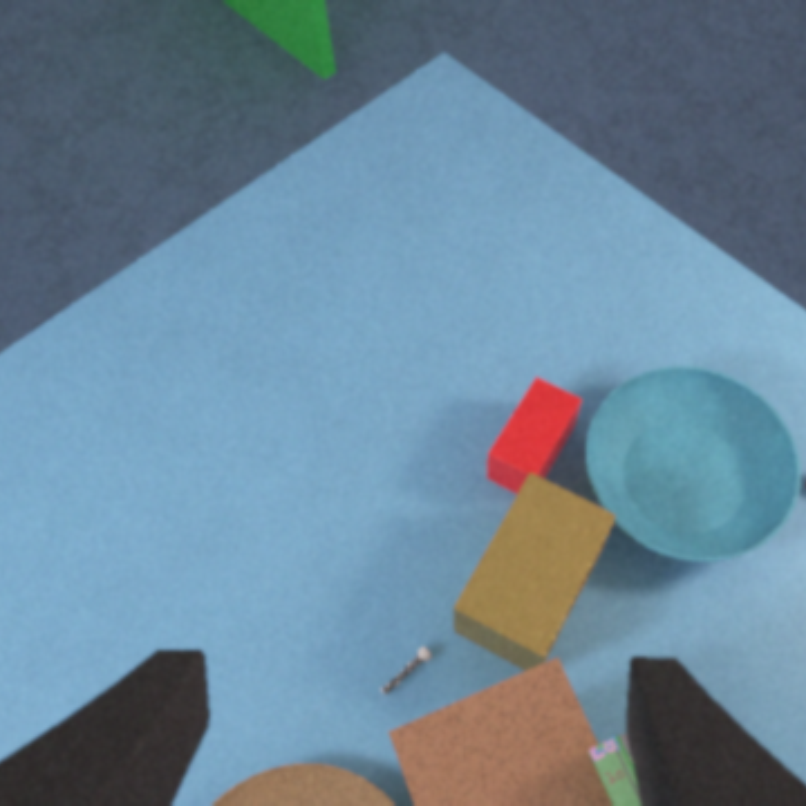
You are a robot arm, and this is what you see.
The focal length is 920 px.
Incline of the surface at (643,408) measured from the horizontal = 39 degrees
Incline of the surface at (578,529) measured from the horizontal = 0 degrees
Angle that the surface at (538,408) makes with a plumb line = 90 degrees
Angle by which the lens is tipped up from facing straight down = 29 degrees
